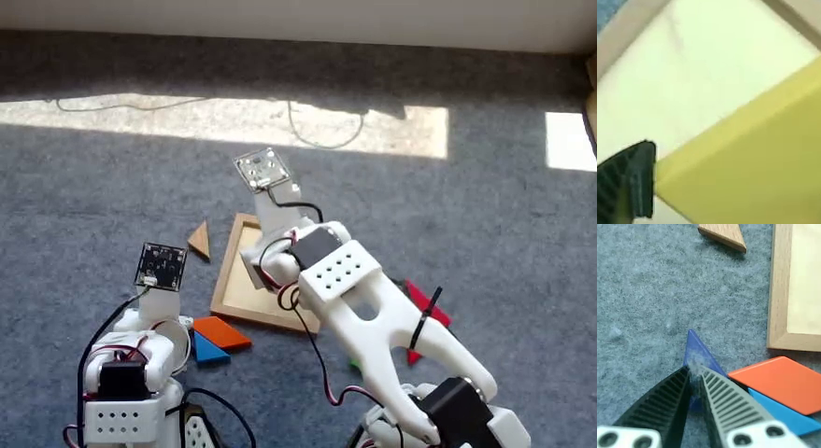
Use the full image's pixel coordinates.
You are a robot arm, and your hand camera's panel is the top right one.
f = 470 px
| camera range to the yellow triangle near [787, 151] | 10 cm |
| farther from lens, the point at [768, 161] or the point at [819, 34] | the point at [819, 34] |
| the point at [820, 142] depth | 10 cm |
| the yellow triangle near [787, 151] ↔ the point at [780, 189] distance | 1 cm |
| measured depth of the point at [626, 9] | 17 cm |
| distance camera to the point at [723, 136] | 10 cm |
| the point at [780, 189] camera distance | 11 cm |
| the point at [762, 143] depth (from camera) | 10 cm |
